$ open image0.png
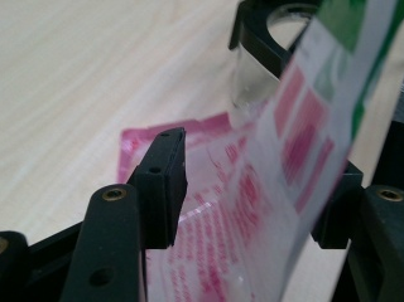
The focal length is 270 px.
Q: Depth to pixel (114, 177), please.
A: About 20.8 centimetres.
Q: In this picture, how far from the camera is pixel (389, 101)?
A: About 25.0 centimetres.
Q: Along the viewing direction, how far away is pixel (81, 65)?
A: About 26.5 centimetres.
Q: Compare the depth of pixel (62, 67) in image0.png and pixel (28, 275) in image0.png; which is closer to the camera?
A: Pixel (28, 275) in image0.png.
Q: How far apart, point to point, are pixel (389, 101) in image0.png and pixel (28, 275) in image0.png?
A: About 29.8 centimetres.
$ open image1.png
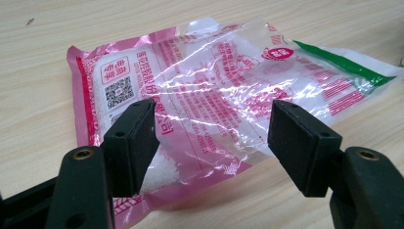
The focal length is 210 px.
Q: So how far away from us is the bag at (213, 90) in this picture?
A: About 15.8 centimetres.
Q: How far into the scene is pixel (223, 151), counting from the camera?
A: About 13.1 centimetres.
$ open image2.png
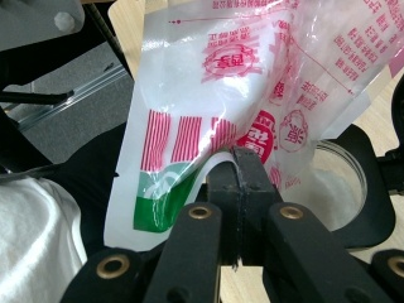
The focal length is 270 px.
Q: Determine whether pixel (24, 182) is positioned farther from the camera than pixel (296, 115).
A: Yes.
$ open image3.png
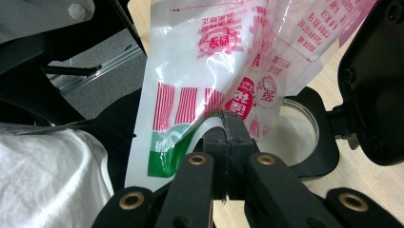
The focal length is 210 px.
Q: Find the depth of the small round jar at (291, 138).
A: About 15.2 centimetres.
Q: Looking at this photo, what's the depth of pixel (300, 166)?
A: About 13.9 centimetres.
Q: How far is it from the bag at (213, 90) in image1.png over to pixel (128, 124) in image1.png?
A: About 9.0 centimetres.
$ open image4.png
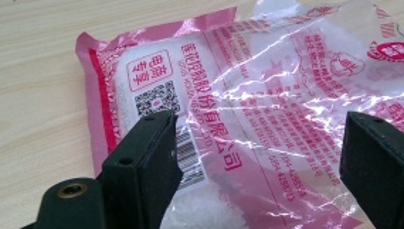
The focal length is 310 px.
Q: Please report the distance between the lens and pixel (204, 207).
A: About 12.6 centimetres.
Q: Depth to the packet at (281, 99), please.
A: About 15.2 centimetres.
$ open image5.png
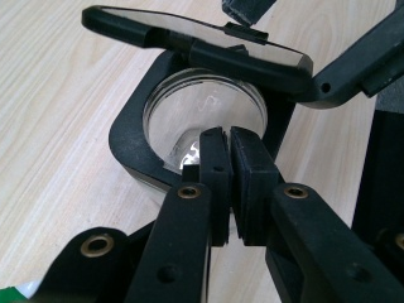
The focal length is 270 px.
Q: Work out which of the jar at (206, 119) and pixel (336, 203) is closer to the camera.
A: The jar at (206, 119).
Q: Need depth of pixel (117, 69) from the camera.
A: About 24.6 centimetres.
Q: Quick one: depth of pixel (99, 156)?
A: About 21.0 centimetres.
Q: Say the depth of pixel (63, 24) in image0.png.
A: About 29.5 centimetres.
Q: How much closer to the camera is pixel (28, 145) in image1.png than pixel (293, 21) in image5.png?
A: 10.6 centimetres.
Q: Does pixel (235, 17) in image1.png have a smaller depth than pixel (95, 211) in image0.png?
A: No.
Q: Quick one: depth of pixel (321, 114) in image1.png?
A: About 13.8 centimetres.
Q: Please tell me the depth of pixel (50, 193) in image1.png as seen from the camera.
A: About 6.4 centimetres.
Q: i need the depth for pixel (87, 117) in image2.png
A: About 129.3 centimetres.
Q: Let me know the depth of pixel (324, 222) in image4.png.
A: About 11.6 centimetres.
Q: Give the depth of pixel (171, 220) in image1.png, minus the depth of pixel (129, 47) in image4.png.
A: -7.2 centimetres.
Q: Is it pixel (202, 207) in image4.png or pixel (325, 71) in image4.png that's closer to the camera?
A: Pixel (202, 207) in image4.png.
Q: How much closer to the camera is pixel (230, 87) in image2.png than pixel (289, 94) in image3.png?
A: 4.2 centimetres.
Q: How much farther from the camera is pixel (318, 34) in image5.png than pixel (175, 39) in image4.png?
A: 6.2 centimetres.
